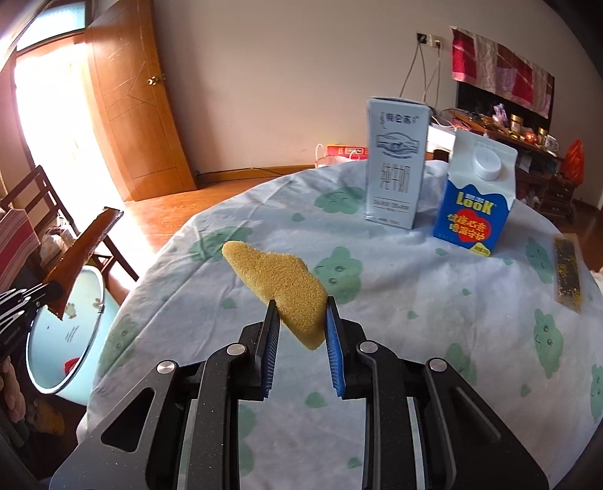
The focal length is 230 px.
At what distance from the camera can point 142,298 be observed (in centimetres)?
18.6

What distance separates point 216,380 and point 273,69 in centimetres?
159.1

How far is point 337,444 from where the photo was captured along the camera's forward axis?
0.324ft

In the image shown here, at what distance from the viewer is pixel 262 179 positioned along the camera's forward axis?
1660 millimetres

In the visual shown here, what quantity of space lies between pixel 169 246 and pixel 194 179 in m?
1.680

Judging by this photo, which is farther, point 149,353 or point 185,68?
point 185,68

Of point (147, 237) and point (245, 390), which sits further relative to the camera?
point (147, 237)

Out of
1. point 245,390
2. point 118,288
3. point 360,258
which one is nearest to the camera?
point 245,390

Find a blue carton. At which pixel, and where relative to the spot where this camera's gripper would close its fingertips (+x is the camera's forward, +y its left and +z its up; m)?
[475, 196], offset (0.035, -0.161, 0.083)

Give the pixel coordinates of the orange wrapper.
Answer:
[87, 241]

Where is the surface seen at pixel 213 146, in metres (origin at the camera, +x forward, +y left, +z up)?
(1.561, 0.644, 0.766)

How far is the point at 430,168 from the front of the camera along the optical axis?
1.012 feet

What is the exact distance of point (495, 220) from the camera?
161mm

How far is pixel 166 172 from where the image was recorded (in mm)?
1605

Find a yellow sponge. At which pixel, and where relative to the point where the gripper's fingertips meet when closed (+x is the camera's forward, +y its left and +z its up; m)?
(279, 279), offset (-0.010, 0.011, 0.020)

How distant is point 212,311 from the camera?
0.575 ft

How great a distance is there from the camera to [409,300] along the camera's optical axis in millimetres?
167

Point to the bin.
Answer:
(57, 339)

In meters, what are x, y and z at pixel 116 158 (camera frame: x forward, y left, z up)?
(1.505, 1.637, 0.803)

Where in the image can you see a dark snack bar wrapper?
(567, 271)

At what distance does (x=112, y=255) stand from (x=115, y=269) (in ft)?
1.242

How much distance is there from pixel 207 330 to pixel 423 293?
0.175 meters

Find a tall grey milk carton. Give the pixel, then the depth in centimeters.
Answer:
(396,162), 18.9 centimeters
